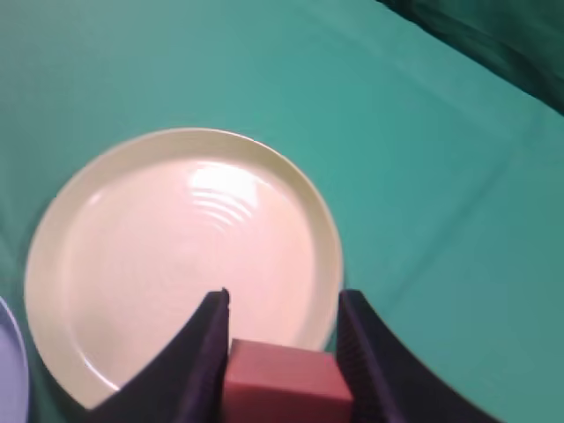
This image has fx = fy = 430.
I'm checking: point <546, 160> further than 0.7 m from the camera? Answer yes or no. No.
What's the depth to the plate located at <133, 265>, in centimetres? Approx. 27.3 cm.
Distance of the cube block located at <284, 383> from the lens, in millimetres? Approx. 86 mm.
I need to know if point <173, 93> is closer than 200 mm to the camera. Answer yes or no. No.
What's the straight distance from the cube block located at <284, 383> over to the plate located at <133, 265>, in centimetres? Approx. 21.0 cm.
